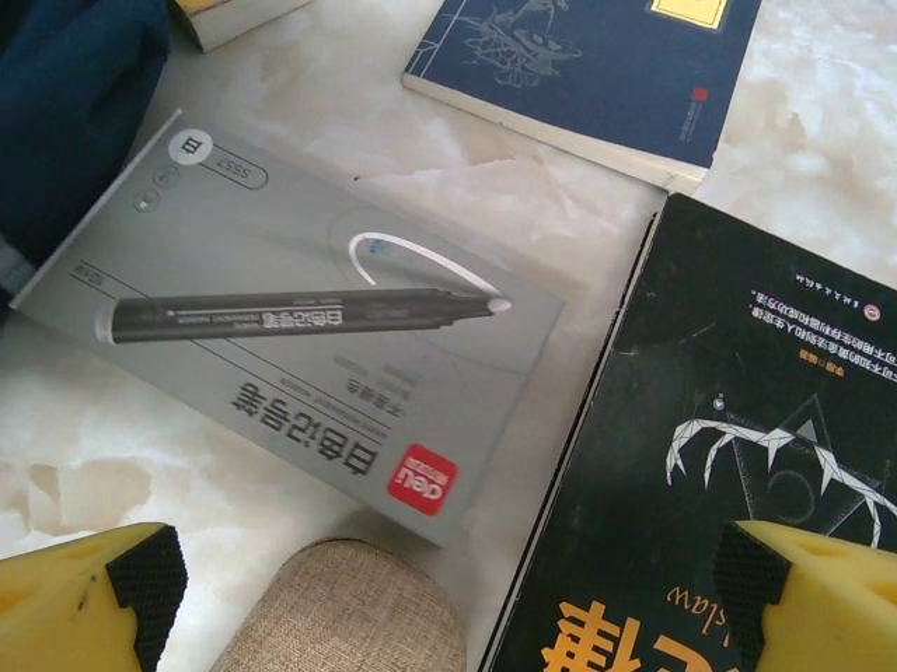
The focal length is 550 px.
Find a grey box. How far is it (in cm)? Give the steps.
Location: (394, 416)
Endpoints: (101, 200), (504, 424)
Size in pixels = √((504 - 101)² + (424 - 200)²) = 461 px
True size ≈ 14.7 cm
Depth = focal length · true size / size in pixels = 550 · 14.7 / 461 = 17.5 cm
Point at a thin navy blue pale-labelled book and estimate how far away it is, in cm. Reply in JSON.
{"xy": [621, 83], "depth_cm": 23.0}
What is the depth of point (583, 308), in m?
0.211
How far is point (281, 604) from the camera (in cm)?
15.4
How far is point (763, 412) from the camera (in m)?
0.187
